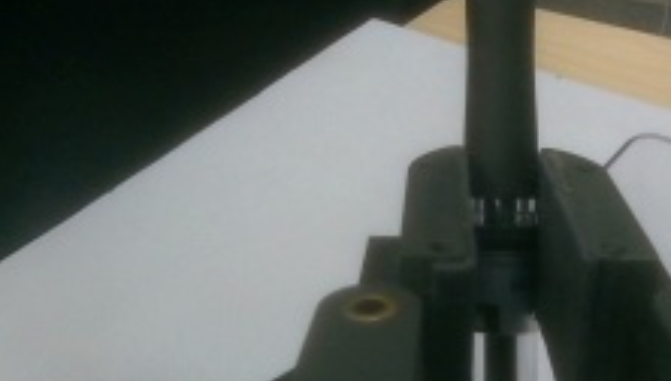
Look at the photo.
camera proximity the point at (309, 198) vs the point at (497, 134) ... The point at (497, 134)
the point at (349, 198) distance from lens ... 393mm
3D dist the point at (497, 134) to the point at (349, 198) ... 309mm
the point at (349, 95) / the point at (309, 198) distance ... 106mm
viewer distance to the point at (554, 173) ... 85mm
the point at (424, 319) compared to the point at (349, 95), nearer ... The point at (424, 319)
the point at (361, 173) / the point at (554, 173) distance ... 322mm
